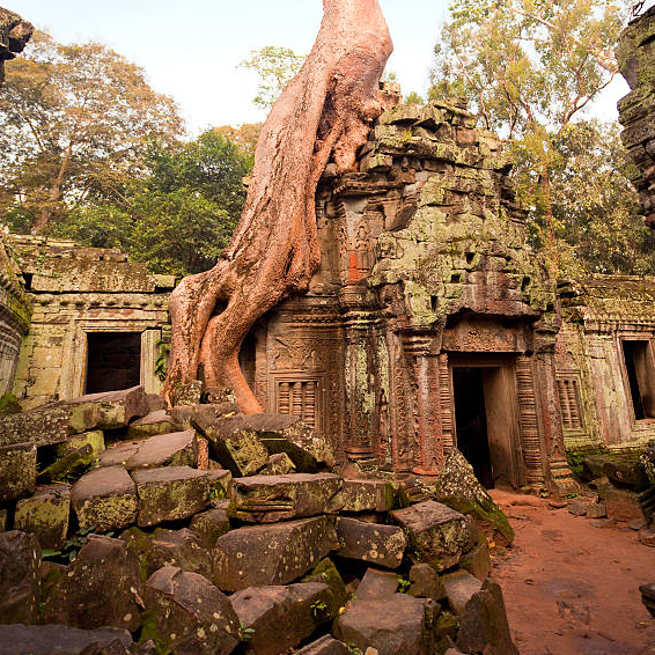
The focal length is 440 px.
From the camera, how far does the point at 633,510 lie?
5878 millimetres

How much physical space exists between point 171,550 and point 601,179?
57.8ft

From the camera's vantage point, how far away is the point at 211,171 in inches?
559

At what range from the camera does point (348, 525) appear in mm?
3113

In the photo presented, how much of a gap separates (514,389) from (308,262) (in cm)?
425

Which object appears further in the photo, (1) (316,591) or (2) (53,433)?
(2) (53,433)

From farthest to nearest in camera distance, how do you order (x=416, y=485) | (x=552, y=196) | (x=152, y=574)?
(x=552, y=196), (x=416, y=485), (x=152, y=574)

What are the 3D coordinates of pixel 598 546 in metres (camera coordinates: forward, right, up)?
(5.20, 3.27, -2.64)

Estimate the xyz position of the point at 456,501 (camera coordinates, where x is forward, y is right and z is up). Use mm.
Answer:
(4813, 1431, -1928)

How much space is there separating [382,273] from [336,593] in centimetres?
521

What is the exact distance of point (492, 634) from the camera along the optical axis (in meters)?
2.85

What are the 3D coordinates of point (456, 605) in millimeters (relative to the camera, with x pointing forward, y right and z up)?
(2999, 895, -1929)

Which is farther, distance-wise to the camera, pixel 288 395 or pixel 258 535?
pixel 288 395

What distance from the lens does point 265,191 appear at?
317 inches

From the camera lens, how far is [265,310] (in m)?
7.45

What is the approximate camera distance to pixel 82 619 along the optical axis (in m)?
1.90

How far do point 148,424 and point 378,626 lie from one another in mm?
2734

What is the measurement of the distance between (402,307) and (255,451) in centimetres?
393

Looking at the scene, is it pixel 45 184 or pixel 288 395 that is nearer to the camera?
pixel 288 395

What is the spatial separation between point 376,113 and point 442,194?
3.14 metres

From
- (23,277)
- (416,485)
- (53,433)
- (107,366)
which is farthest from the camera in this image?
(107,366)

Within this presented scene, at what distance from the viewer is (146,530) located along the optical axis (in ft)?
8.23

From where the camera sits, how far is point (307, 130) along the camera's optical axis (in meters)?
8.63
